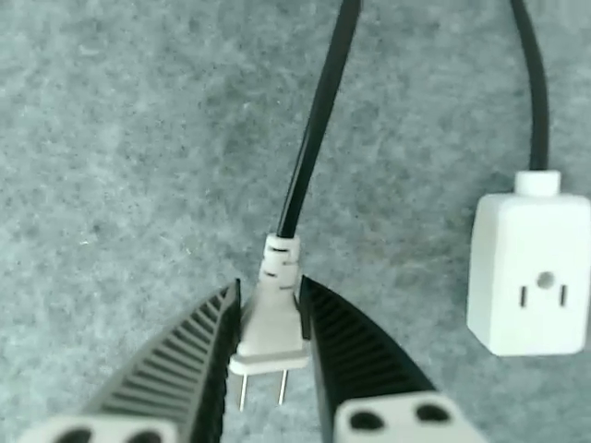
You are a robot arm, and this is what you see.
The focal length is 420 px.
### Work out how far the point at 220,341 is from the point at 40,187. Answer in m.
roughly 0.099 metres

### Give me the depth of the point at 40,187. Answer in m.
That's 0.152 metres.

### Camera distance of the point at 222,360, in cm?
It's roughly 9.8 centimetres from the lens.

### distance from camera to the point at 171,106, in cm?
14.3 centimetres.

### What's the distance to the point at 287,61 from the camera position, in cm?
Its depth is about 13.8 centimetres.

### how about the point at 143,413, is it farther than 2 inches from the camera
Yes.

